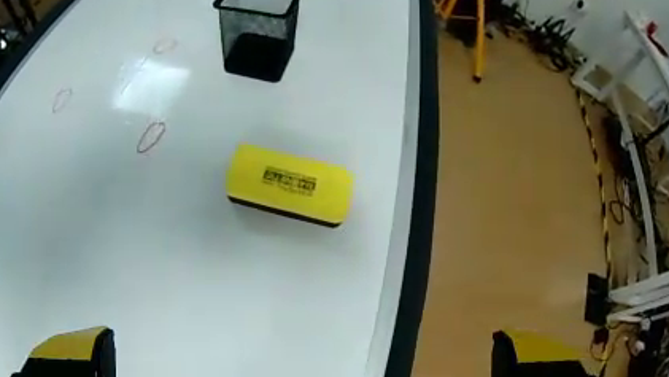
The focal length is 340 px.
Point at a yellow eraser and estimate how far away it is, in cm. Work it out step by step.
Pixel: (272, 182)
Opposite edges: (230, 170), (350, 200)
Span in pixels = √((350 - 230)² + (200 - 170)²) = 124 px
True span ≈ 10.9 cm
Depth = focal length × true span / span in pixels = 340 × 10.9 / 124 = 29.9 cm
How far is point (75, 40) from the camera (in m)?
0.383
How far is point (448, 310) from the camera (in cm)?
105.6
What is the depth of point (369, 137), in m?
0.350
